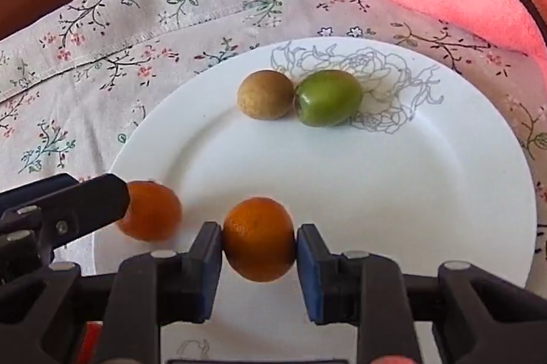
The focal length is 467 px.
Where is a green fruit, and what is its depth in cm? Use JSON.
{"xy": [328, 98], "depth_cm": 22.3}
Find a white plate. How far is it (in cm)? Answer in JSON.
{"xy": [387, 174], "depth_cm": 21.2}
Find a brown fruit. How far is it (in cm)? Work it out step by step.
Position in the image: (265, 95)
Opposite edges: (236, 94), (295, 94)
Apparent span = 295 - 236 = 59 px
Physical span: about 3.0 cm
Depth = focal length * physical span / apparent span = 467 * 3.0 / 59 = 23.7 cm
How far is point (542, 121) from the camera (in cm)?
20.8
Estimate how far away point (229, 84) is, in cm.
26.3
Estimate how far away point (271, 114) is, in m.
0.24
